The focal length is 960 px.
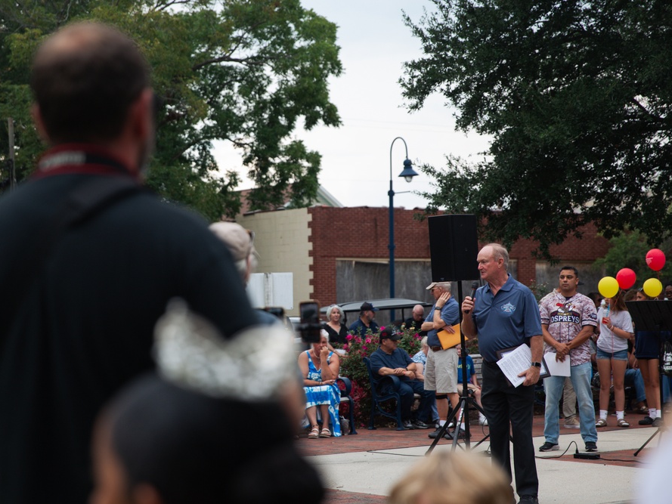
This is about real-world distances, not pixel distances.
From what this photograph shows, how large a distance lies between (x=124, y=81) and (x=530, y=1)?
1712cm

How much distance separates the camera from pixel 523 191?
18.4m

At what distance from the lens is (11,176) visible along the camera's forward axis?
1498 centimetres

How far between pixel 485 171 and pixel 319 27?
56.7 ft

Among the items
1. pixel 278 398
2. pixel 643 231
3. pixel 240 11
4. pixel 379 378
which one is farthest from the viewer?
pixel 240 11

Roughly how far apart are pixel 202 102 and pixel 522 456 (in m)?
22.2

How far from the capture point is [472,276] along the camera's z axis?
32.2 feet

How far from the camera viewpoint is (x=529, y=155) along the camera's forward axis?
1758 cm

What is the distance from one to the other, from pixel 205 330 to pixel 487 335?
264 inches

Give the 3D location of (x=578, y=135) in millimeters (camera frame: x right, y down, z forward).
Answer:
(4269, -2048, 16821)

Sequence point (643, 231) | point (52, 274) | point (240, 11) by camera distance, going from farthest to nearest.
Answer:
point (240, 11) > point (643, 231) > point (52, 274)

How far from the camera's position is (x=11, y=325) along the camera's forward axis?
1848 millimetres

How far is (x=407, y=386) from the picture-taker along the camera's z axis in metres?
14.9

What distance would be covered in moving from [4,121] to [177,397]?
28.9 meters

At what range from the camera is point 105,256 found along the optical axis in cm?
182

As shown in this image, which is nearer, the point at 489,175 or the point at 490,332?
the point at 490,332

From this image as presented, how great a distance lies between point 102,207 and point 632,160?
17.0 metres

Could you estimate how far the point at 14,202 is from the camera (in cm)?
190

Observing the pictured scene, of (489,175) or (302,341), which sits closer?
(302,341)

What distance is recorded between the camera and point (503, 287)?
7.92m

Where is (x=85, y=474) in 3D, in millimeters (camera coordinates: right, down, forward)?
(-472, 418, 1814)

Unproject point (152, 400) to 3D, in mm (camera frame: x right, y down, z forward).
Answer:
(-245, 199, 1286)

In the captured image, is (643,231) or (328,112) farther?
(328,112)
